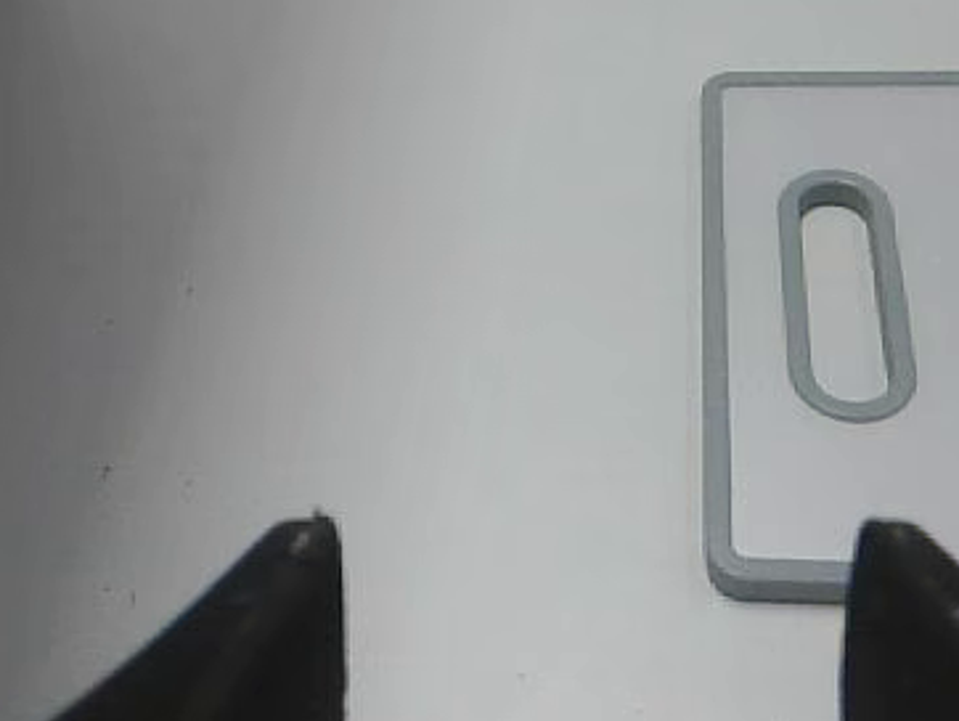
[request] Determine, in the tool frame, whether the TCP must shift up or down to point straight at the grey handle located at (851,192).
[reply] Down.
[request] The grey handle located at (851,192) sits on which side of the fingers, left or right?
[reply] Right.
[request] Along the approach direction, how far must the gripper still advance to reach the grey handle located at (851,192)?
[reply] 0.358 m.
